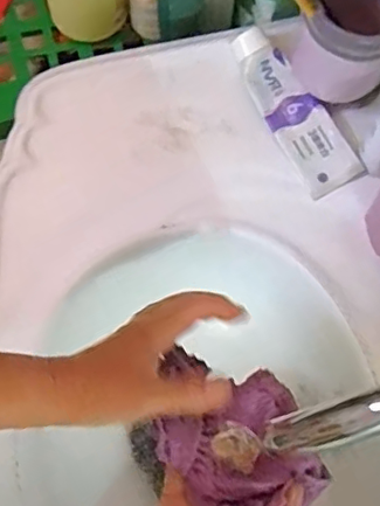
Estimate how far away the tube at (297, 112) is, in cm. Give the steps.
Endpoints: (242, 33), (341, 187)
Actual span: about 17.0 cm
Span in the image = sqrt((341 - 242)^2 + (187 - 33)^2) = 183 px
Focal length: about 660 px
Distance = focal length * actual span / span in the image = 660 * 17.0 / 183 = 61.3 cm
